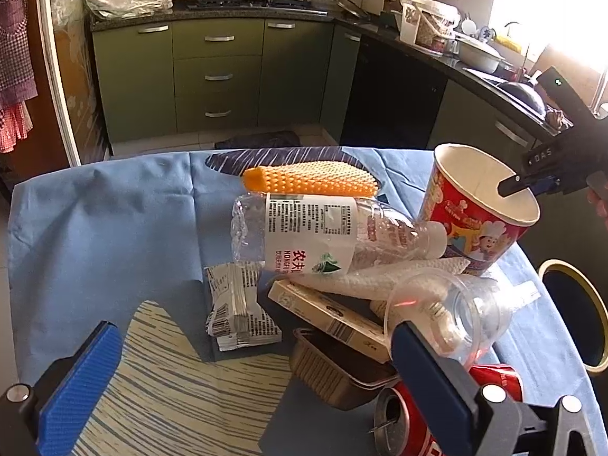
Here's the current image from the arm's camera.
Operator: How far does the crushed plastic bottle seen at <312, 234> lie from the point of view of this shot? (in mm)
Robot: 228 mm.
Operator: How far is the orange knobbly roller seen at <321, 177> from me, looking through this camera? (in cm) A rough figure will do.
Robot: 33 cm.
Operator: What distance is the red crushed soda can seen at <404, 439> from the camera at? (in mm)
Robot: 156 mm.
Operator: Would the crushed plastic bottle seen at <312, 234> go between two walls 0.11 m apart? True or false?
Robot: True.
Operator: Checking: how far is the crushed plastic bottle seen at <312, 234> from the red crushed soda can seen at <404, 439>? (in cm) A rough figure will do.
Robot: 15 cm.
